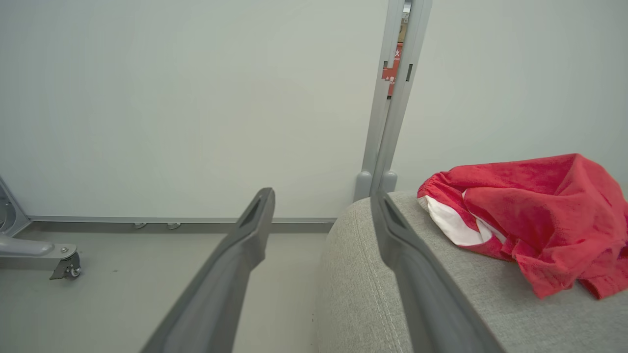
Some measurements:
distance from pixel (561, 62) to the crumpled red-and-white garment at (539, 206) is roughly 58 cm
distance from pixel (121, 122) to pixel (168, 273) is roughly 39 cm
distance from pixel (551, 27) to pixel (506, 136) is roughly 24 cm
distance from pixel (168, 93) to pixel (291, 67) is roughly 27 cm
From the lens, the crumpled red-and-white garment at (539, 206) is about 19 cm away.
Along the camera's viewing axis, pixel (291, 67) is 50 cm out.
